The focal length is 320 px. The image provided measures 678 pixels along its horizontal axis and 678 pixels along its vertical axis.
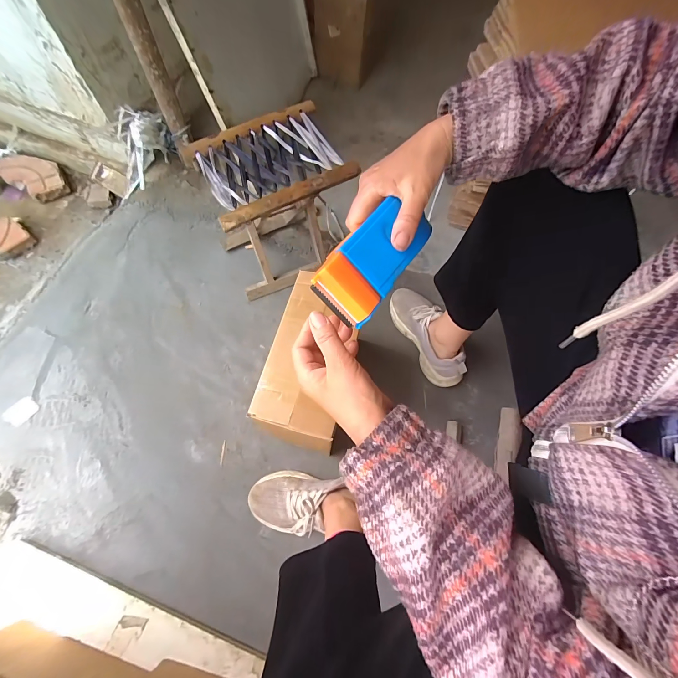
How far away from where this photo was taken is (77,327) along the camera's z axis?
2.386 ft

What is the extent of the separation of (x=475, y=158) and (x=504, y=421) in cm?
37.7

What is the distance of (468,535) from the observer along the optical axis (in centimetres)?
22.4

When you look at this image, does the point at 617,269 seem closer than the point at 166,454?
Yes

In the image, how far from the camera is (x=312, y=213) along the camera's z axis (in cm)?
72.7

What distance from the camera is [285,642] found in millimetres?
304

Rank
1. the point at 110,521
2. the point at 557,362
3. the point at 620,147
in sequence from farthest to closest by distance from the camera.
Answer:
1. the point at 110,521
2. the point at 557,362
3. the point at 620,147

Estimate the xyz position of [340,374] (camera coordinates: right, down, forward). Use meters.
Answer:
(0.001, 0.030, 0.267)

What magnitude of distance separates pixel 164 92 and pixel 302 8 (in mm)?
582

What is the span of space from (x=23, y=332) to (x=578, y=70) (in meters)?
1.05

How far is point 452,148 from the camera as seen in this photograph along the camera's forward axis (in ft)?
0.97

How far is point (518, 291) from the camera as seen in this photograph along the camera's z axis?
0.54 meters

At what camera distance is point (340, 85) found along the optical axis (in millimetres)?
1111

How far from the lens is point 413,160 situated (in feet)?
0.97

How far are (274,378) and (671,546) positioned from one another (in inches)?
16.33

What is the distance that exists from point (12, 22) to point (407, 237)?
0.98m

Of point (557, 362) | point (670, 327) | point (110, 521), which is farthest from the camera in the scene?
point (110, 521)

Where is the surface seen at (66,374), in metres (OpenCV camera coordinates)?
(-0.591, 0.078, 0.691)

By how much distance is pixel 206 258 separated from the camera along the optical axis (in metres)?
0.82

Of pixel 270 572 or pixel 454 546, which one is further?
pixel 270 572

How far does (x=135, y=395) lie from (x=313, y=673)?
23.99 inches

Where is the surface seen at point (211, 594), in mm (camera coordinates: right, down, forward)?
(-219, 438, 547)

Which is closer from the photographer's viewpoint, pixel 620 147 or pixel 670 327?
pixel 670 327
